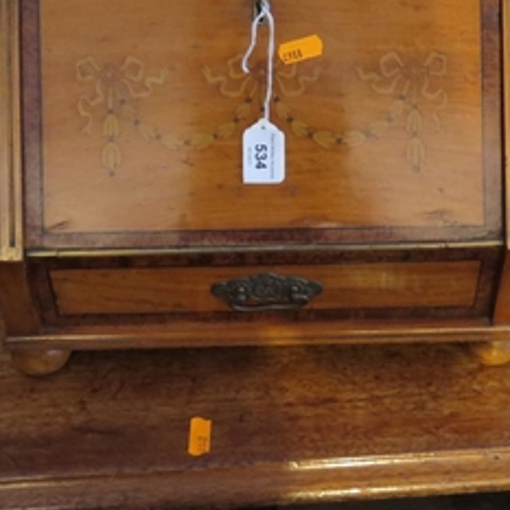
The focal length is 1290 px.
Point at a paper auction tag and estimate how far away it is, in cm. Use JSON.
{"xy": [263, 154], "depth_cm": 80.7}
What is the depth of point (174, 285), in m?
0.829
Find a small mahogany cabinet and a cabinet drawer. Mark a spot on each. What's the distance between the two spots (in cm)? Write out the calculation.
Small mahogany cabinet: at (193, 86), depth ≈ 80.6 cm
Cabinet drawer: at (270, 290), depth ≈ 82.7 cm
Offset across the image ≈ 13.9 cm
Depth offset = 82.7 − 80.6 = 2.1 cm
Distance = √(offset across the image² + depth offset²) = √(13.9² + 2.1²) = 14.1 cm
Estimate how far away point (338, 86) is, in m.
0.809
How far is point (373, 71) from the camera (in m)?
0.809
